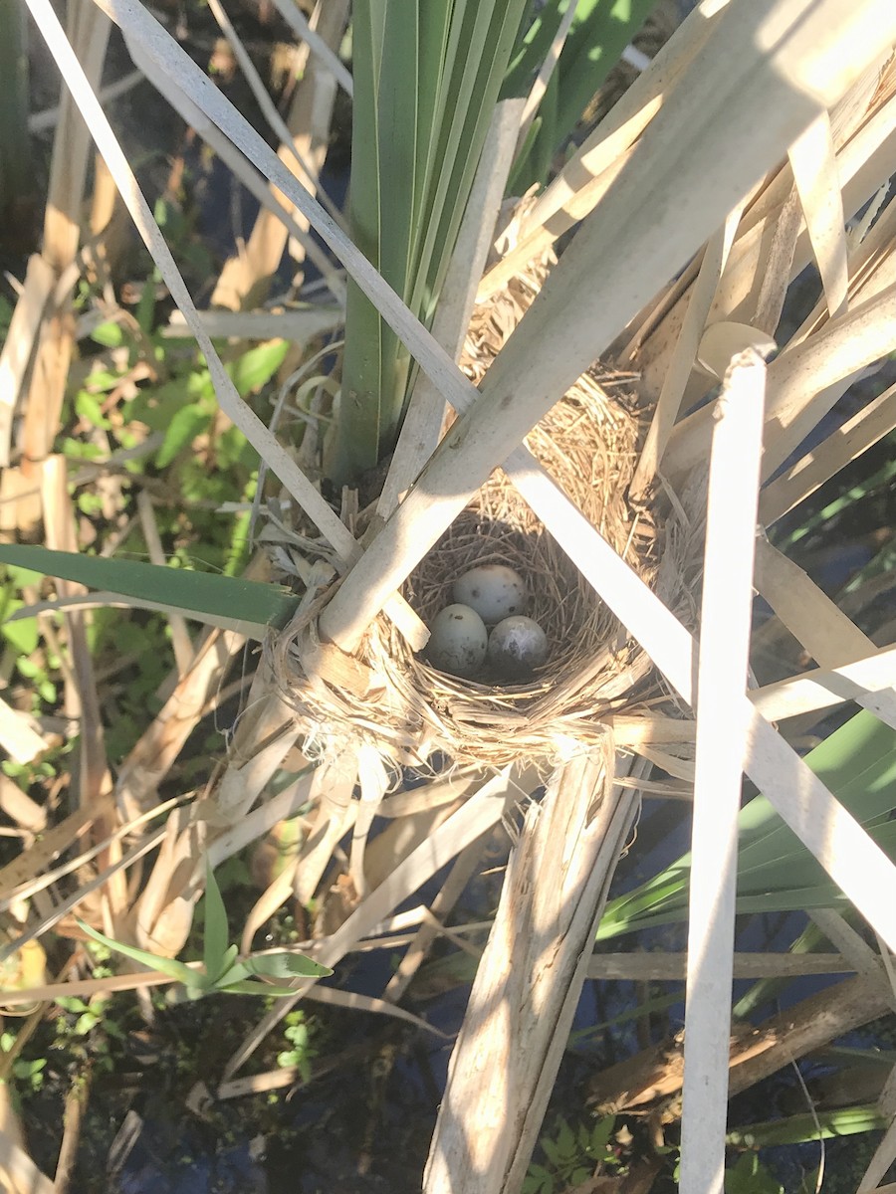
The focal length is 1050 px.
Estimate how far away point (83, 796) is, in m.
0.53
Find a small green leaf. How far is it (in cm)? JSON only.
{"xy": [147, 957], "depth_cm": 40.5}
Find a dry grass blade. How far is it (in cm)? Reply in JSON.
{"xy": [405, 884], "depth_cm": 48.8}
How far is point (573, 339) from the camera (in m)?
0.24
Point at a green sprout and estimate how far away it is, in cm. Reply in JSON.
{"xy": [221, 959], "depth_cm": 40.6}
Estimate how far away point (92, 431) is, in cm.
61.0
